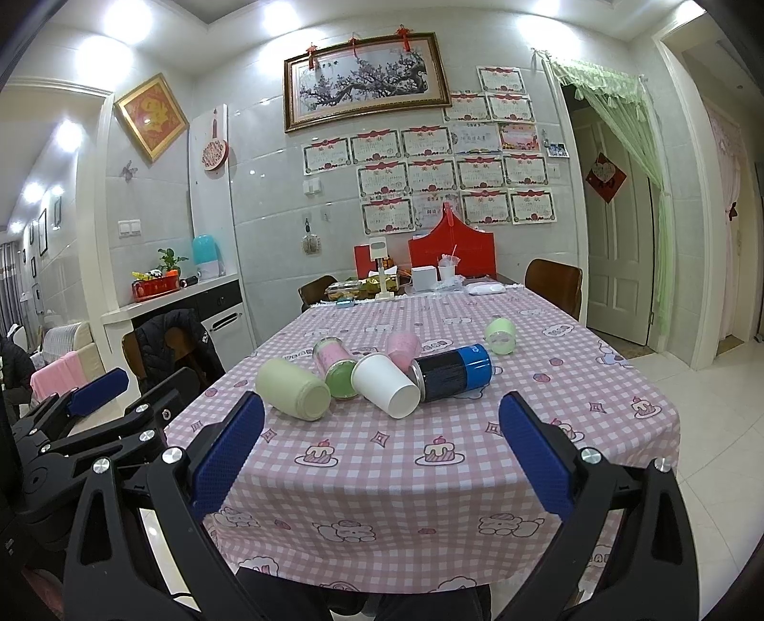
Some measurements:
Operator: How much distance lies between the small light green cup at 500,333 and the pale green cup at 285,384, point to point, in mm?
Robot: 382 mm
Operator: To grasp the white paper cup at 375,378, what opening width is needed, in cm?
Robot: 5.8 cm
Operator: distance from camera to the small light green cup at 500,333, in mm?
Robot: 517 mm
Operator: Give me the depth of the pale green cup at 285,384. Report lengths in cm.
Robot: 38.9 cm
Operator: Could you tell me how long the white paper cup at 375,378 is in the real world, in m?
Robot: 0.105 m
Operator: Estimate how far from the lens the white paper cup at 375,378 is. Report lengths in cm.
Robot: 40.2 cm
